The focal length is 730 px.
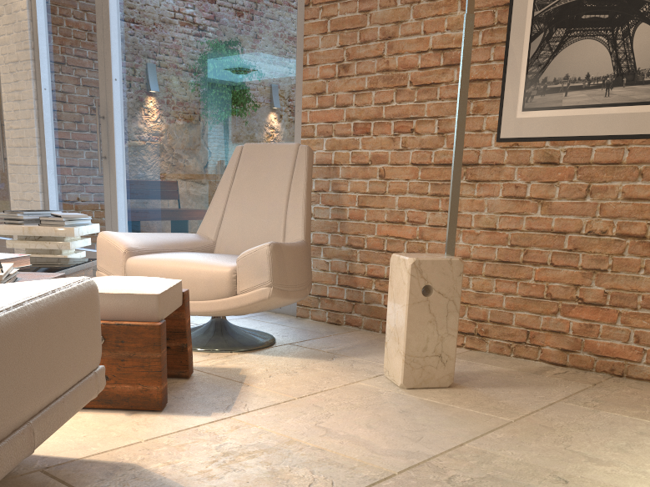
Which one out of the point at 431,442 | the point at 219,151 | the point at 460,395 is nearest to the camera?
the point at 431,442

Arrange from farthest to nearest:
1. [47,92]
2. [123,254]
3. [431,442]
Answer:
[47,92], [123,254], [431,442]

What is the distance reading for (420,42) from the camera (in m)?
3.83

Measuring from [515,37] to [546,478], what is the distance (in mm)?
2156

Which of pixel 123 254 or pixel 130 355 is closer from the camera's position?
pixel 130 355

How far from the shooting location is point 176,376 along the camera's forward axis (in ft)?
9.49

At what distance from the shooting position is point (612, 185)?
3222 millimetres

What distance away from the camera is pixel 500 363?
11.1ft

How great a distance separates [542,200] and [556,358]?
72 cm

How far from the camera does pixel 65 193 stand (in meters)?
6.23

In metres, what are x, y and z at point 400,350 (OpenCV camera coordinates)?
(0.30, 0.42, 2.88)

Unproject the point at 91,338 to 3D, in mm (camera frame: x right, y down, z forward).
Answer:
(-614, 246, 1880)

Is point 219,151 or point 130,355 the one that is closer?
point 130,355

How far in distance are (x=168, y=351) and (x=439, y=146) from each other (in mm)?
1721

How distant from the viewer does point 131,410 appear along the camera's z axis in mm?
2450

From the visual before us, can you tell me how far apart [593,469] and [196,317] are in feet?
9.10

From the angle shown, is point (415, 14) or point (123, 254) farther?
point (415, 14)

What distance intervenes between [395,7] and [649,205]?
1603 millimetres

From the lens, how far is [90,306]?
1.88m

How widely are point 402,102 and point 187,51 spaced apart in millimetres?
1857

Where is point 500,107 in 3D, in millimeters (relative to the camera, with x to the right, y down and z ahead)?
(787, -594, 3523)

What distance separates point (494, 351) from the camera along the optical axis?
3.57 meters

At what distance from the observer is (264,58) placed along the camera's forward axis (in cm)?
466
